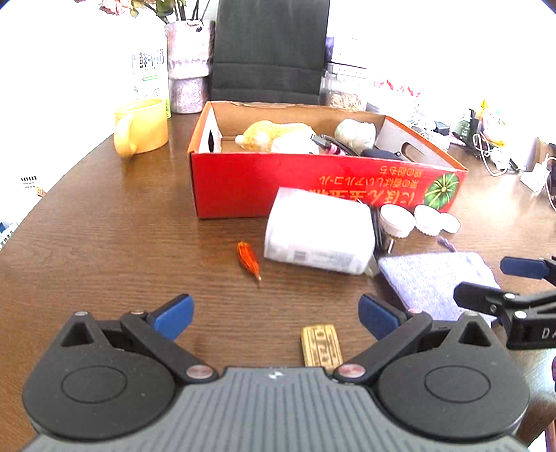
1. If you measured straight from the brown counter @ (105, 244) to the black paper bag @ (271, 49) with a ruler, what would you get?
Going straight from the brown counter @ (105, 244) to the black paper bag @ (271, 49) covers 52.0 cm.
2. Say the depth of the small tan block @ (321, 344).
Judging by eye, the small tan block @ (321, 344) is 14.7 cm from the camera.
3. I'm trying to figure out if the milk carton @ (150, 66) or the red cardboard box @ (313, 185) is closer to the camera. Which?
Of the two, the milk carton @ (150, 66) and the red cardboard box @ (313, 185), the one nearest the camera is the red cardboard box.
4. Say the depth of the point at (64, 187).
The estimated depth of the point at (64, 187) from the camera is 28.5 cm.
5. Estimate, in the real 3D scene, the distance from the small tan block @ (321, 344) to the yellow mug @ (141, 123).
The distance separating the small tan block @ (321, 344) and the yellow mug @ (141, 123) is roughly 38.6 cm.
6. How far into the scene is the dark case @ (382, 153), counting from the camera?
The dark case @ (382, 153) has a depth from the camera of 37.1 cm.
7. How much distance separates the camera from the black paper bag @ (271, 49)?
Along the camera's viewing axis, the black paper bag @ (271, 49) is 47.6 cm out.
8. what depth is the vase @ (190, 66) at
The vase @ (190, 66) appears at a camera distance of 47.7 cm.
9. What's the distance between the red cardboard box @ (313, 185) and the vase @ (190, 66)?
Measured in 3D, the distance from the red cardboard box @ (313, 185) to the vase @ (190, 66) is 46.8 cm.
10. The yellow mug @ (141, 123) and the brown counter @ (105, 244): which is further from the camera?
Looking at the yellow mug @ (141, 123) and the brown counter @ (105, 244), the one further back is the yellow mug.
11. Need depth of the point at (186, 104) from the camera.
The z-distance from the camera to the point at (186, 104) is 54.8 cm.
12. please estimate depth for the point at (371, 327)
The camera sees the point at (371, 327) at a depth of 11.7 cm.
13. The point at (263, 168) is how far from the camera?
The distance from the camera to the point at (263, 168) is 21.9 cm.
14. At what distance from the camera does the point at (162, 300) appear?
Relative to the camera, the point at (162, 300) sits at a depth of 17.5 cm.
